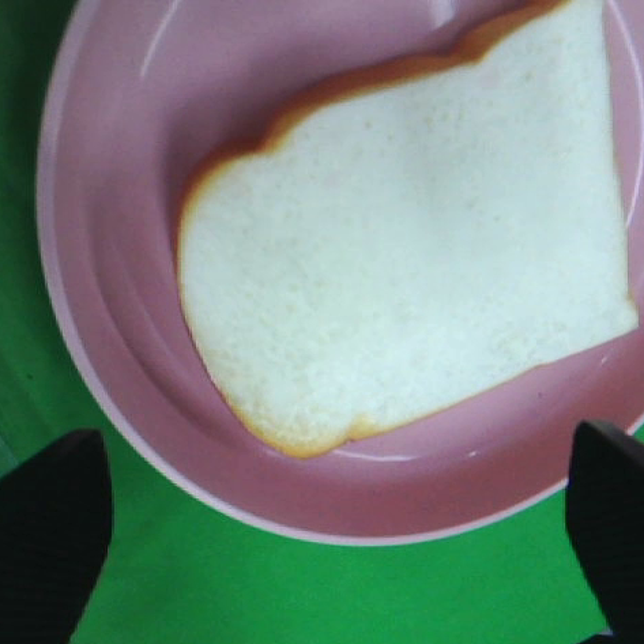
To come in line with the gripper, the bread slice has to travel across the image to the left.
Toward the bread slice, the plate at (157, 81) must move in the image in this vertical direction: down.
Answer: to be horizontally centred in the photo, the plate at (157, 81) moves right.
